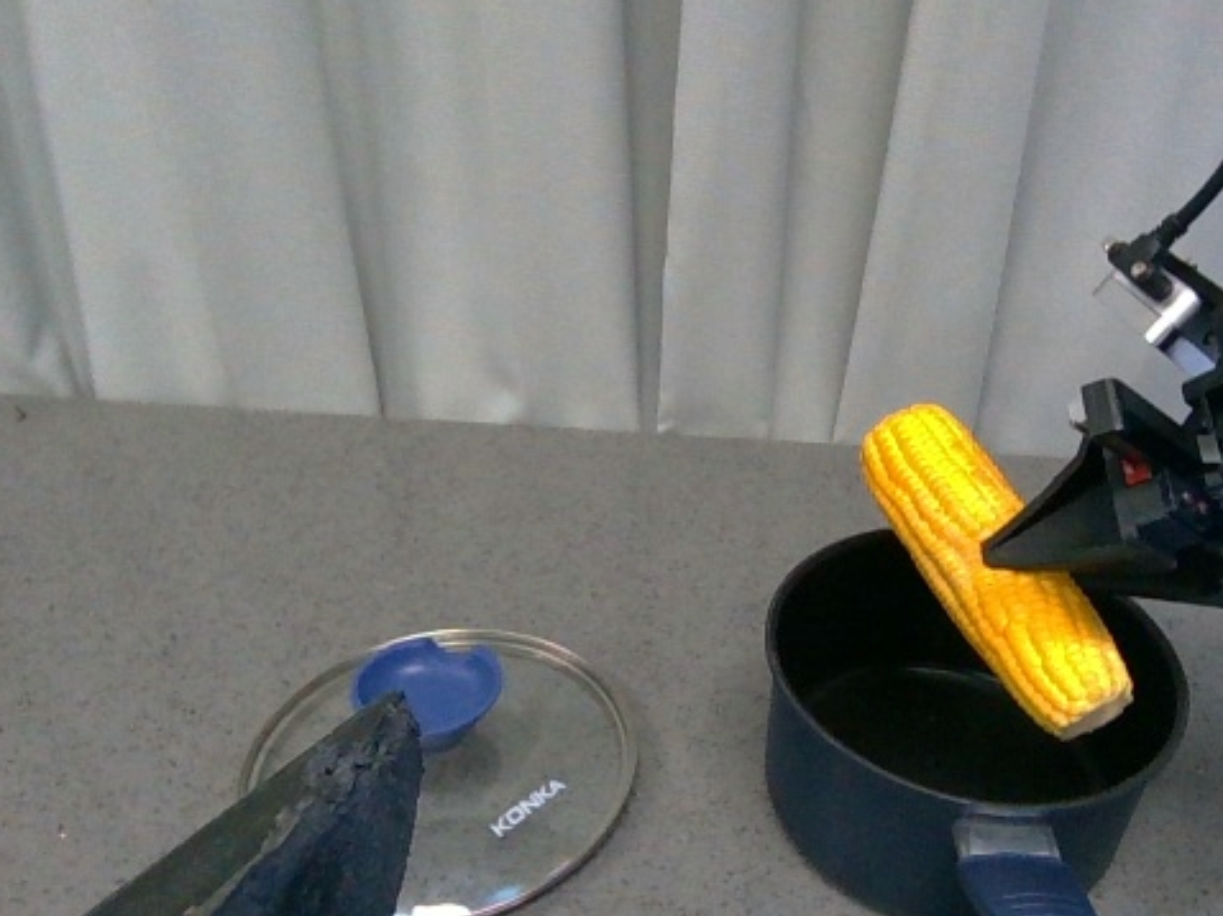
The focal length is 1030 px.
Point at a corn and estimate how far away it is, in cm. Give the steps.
Pixel: (988, 566)
Endpoints: (891, 416), (1097, 728)
Apparent size = √((1097 - 891)² + (728 - 416)²) = 374 px
True size ≈ 14.4 cm
Distance = focal length × true size / apparent size = 1030 × 14.4 / 374 = 39.7 cm
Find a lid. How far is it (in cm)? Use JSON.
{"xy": [477, 771], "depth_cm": 45.8}
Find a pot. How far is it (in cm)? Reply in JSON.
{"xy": [912, 820], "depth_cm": 36.7}
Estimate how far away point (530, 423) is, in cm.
73.3
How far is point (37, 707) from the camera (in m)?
0.479
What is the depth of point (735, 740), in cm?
48.5
